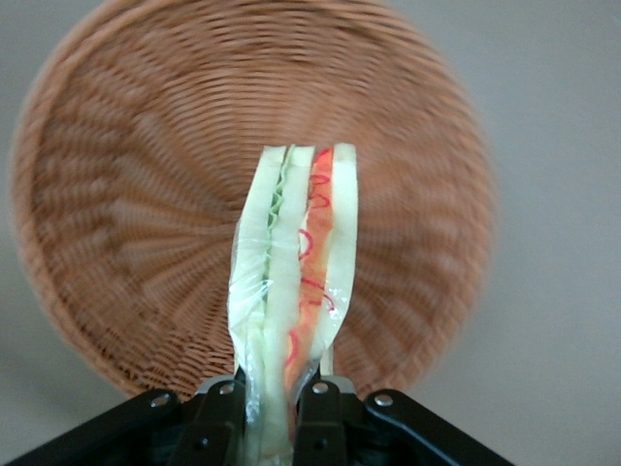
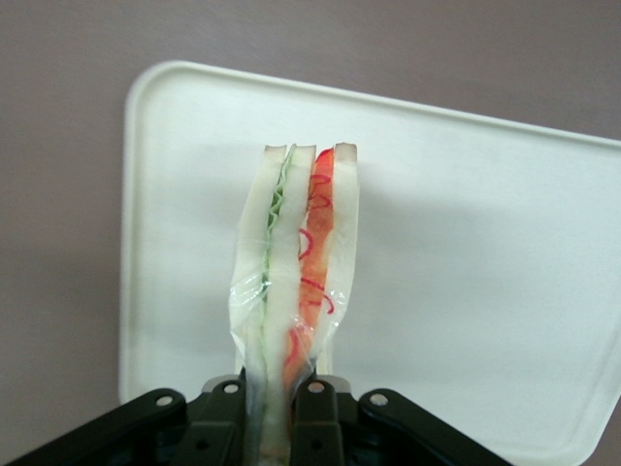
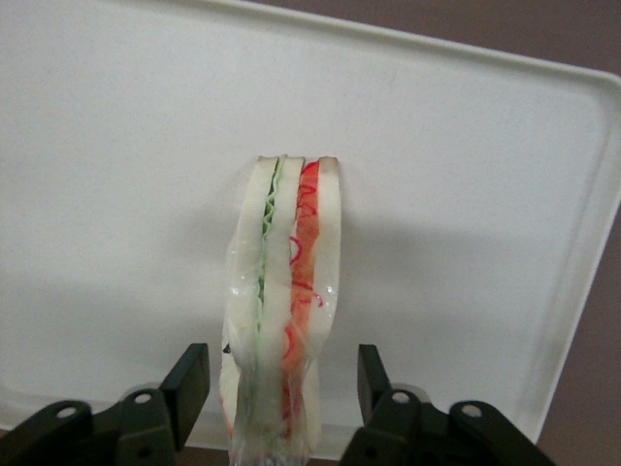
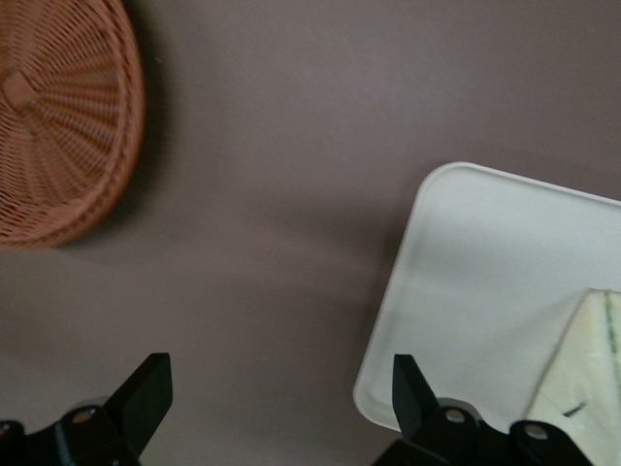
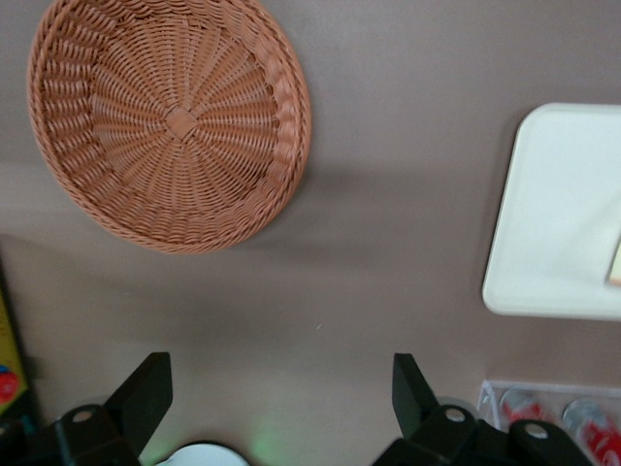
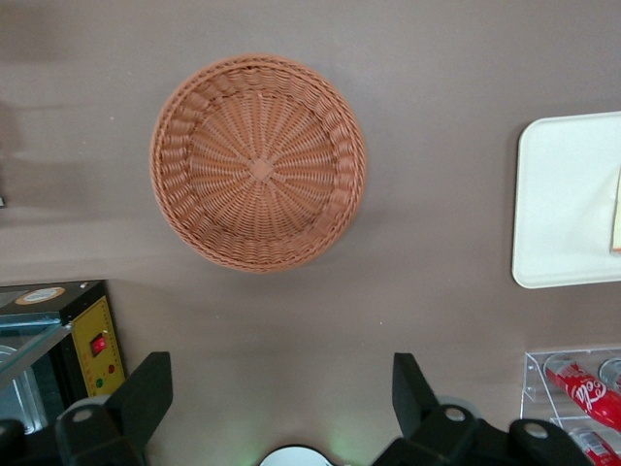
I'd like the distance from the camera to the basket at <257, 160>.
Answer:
54.8cm from the camera.
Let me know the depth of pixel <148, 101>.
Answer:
53.8cm or so.
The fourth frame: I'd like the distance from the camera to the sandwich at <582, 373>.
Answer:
Around 33.6cm.
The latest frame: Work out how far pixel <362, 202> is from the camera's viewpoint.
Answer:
The camera is 57.9cm from pixel <362, 202>.
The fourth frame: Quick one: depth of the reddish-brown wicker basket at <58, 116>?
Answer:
Maybe 35.3cm.
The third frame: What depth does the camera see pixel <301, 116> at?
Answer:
Roughly 21.0cm.
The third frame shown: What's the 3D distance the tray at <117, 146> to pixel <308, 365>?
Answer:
Looks like 15.8cm.
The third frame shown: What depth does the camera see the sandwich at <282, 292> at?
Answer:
It's 15.5cm away.
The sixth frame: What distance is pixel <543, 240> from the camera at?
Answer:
Somewhere near 59.6cm.
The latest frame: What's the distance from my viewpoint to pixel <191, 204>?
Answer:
Maybe 55.4cm.
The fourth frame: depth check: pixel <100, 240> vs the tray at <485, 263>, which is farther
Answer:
The farther one is pixel <100, 240>.
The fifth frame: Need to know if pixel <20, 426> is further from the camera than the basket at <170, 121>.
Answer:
no
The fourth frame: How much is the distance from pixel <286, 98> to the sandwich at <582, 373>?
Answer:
I'd say 36.0cm.
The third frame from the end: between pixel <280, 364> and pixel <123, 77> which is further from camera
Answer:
Pixel <280, 364> sits farther back.
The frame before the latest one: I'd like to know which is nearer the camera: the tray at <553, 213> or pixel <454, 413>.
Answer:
Pixel <454, 413> is nearer the lens.
